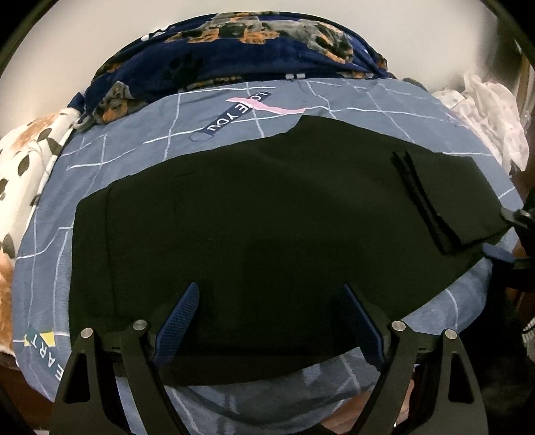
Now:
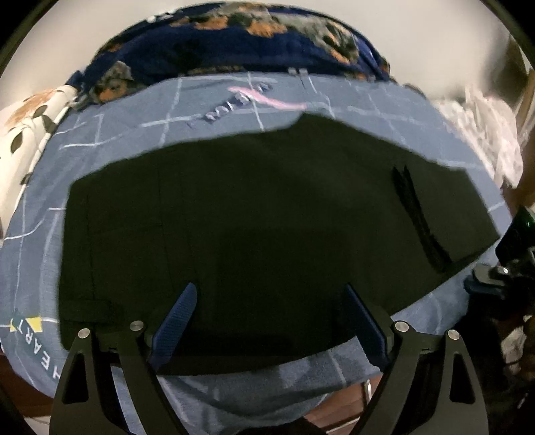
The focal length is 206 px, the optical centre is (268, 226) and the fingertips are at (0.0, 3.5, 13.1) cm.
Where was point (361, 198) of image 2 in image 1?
[368, 197]
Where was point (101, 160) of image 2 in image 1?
[108, 178]
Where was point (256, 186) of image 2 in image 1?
[261, 194]
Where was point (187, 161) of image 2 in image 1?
[190, 174]
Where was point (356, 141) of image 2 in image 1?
[358, 139]
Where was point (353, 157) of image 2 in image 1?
[356, 156]
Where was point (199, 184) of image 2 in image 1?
[204, 196]
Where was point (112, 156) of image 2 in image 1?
[118, 174]
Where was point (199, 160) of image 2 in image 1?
[202, 173]
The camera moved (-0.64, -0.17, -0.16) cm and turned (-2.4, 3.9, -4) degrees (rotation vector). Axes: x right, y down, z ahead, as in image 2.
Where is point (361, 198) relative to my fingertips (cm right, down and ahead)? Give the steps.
In image 1: (368, 197)
Lens distortion: small
Without the rotation = (368, 197) rotated by (2.4, -3.9, 4) degrees = (354, 196)
Parallax in x = 354 - 361 = -7 px, too small to triangulate
Estimated depth ≈ 18.0 cm
Right of the camera ≈ 8.9 cm
Down from the camera ≈ -2.7 cm
From the fingertips = (right, down, depth) - fingertips = (8.9, -2.7, 18.0) - (0.0, 3.5, 13.1) = (8.9, -6.2, 4.9) cm
Would the fingertips close on that exact spot? no
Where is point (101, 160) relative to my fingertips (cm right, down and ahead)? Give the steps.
In image 1: (108, 178)
Lens distortion: too large to triangulate
Estimated depth ≈ 18.8 cm
Right of the camera ≈ -21.2 cm
Down from the camera ≈ -8.5 cm
From the fingertips = (right, down, depth) - fingertips = (-21.2, -8.5, 18.8) - (0.0, 3.5, 13.1) = (-21.2, -12.0, 5.7) cm
Would the fingertips close on that exact spot? no
